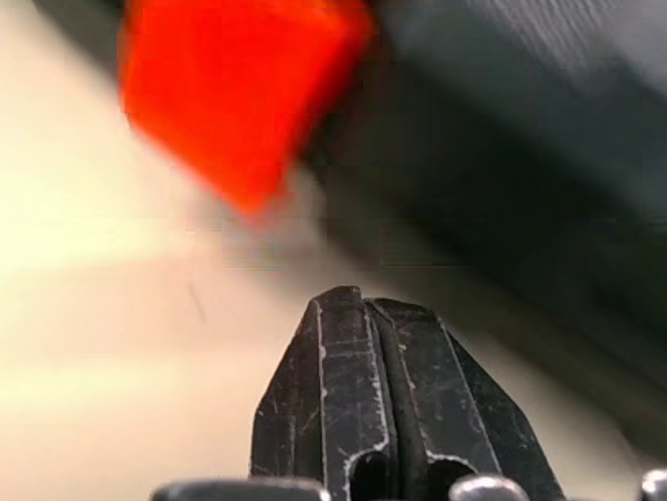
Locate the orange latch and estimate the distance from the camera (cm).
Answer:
[234, 58], 9.4 cm

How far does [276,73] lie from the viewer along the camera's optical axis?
0.092m

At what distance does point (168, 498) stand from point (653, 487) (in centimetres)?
3.6

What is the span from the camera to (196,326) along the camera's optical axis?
0.113 m

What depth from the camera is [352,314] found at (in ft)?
0.260

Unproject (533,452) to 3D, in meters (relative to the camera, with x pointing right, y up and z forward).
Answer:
(0.020, -0.020, 0.063)

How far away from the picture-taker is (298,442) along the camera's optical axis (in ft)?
0.203

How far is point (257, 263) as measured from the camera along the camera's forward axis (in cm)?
12.0

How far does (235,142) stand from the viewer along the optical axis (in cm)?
10.6

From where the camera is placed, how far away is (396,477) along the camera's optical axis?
62mm

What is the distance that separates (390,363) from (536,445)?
17mm

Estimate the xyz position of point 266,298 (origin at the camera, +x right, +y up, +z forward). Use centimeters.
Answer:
(-1.2, -0.9, 11.7)

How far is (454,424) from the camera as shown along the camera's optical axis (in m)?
0.064
